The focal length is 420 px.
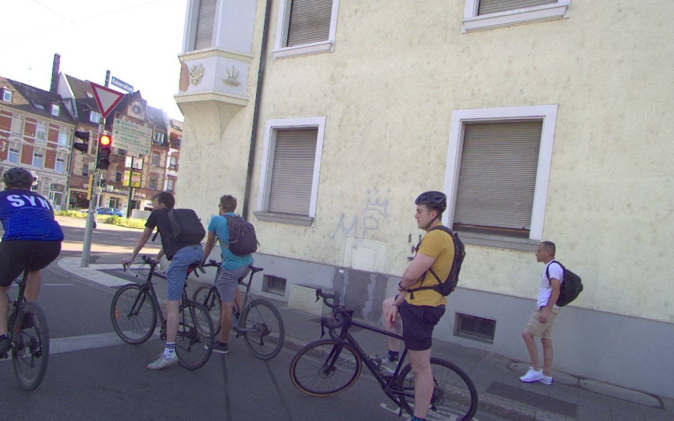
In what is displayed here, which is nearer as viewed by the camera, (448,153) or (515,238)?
(515,238)

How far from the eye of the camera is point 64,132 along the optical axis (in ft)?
179

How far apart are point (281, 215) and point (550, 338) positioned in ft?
17.2

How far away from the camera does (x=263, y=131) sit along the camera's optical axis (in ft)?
29.9

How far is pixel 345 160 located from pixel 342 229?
124cm

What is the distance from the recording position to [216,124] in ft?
32.0

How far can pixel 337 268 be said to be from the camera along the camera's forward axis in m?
7.69

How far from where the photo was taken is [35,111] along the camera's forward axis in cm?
5193

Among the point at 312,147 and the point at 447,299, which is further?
the point at 312,147

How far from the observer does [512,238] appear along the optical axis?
6328 millimetres

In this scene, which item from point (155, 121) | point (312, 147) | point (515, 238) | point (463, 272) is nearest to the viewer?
point (463, 272)

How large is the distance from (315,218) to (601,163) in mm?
4721

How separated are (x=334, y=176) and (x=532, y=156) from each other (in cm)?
343

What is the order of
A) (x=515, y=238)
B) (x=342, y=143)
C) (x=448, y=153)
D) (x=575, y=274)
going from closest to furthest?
(x=575, y=274) < (x=515, y=238) < (x=448, y=153) < (x=342, y=143)

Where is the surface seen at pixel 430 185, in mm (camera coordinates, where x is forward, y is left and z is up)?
(7002, -1557, 404)

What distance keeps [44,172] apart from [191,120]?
176 feet

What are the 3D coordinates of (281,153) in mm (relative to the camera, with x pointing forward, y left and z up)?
(8961, 1172, 1162)

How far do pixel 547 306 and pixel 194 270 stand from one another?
4156 mm

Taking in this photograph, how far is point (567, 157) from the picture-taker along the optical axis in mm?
5999

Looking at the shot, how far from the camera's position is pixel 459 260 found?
3.22 metres

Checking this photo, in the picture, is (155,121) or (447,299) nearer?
(447,299)

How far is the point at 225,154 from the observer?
9616 millimetres

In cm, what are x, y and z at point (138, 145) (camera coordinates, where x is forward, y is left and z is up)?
(1102, 516, 161)
